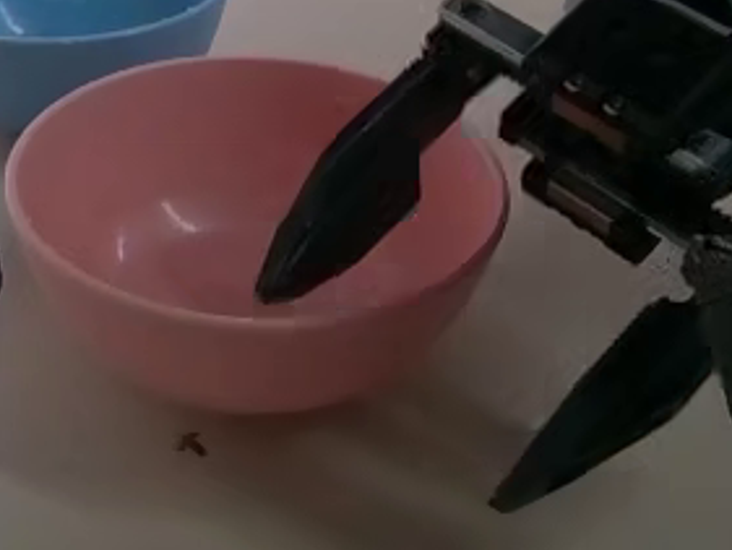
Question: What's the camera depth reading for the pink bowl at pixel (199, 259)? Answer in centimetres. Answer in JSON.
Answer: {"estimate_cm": 30.1}

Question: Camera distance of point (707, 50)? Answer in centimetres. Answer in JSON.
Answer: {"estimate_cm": 19.7}

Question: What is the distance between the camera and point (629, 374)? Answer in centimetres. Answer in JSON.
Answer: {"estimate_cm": 21.7}

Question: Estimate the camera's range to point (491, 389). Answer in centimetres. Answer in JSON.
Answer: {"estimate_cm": 27.2}

